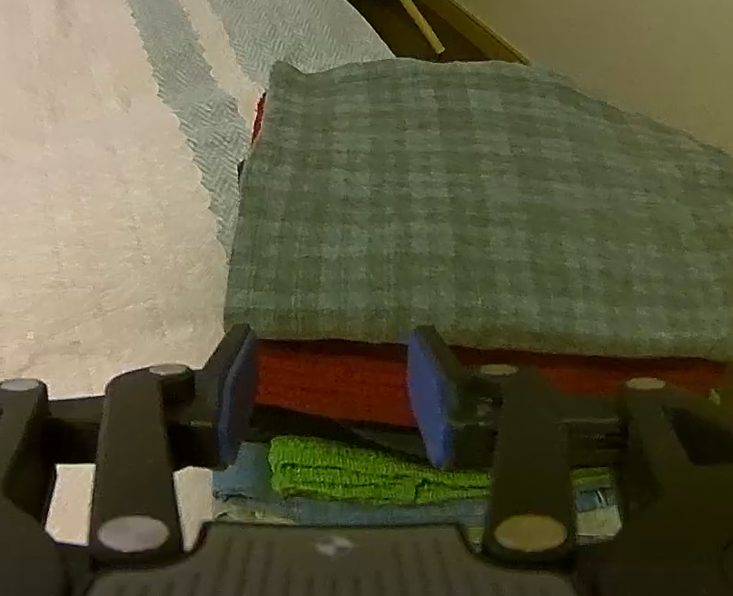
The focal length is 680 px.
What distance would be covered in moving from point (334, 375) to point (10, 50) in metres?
0.66

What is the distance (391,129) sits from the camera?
337 mm

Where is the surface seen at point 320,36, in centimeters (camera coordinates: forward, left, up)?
(76.3, 5.5, 31.1)

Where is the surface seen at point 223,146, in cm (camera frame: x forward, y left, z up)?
(61.5, 13.5, 14.1)

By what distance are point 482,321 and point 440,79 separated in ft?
0.49

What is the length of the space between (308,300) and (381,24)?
1422 mm

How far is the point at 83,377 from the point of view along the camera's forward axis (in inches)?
19.91

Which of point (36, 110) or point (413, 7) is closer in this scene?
point (36, 110)

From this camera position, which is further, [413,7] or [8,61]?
[413,7]

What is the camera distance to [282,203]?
11.86 inches

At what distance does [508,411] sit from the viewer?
0.305ft

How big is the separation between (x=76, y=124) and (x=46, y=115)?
4.4 cm

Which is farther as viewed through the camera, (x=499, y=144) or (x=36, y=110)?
(x=36, y=110)

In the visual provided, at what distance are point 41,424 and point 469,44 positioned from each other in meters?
1.62

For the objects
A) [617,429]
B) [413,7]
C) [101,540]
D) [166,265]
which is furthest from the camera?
[413,7]

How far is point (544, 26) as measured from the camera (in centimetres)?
137.3

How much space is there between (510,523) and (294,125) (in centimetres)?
29.4

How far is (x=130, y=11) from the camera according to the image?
73.3 cm

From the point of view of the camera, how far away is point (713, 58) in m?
1.09

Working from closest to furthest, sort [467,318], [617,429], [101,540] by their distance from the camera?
[101,540] → [617,429] → [467,318]

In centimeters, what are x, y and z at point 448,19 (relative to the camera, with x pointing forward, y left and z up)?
(157.1, -20.9, 68.8)

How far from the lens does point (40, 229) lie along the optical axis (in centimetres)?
56.7

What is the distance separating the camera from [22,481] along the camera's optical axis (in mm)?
76
